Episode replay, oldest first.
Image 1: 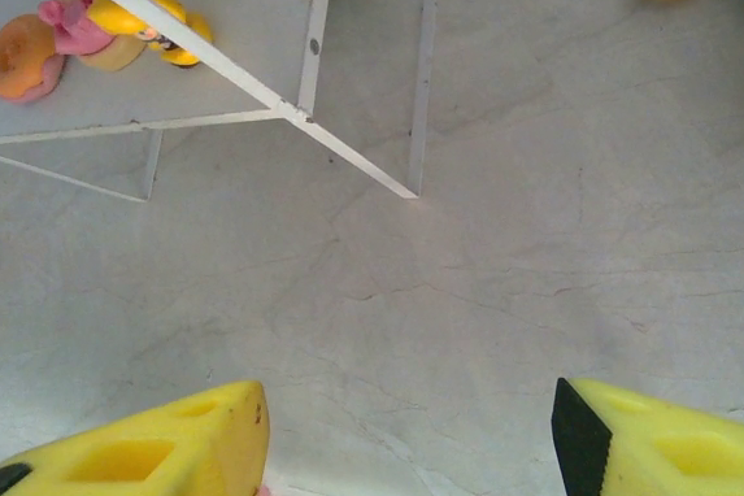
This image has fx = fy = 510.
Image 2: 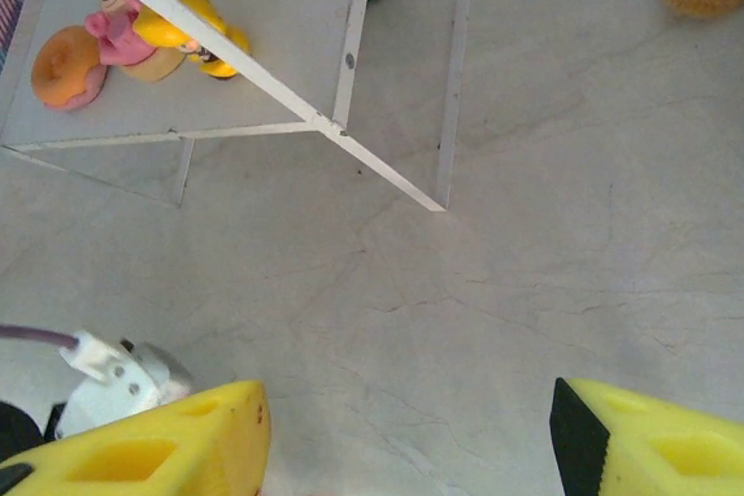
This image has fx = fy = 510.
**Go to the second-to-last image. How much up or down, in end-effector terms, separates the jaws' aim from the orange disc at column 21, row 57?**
Up 21 millimeters.

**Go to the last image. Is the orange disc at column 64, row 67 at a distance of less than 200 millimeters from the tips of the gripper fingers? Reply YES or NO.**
NO.

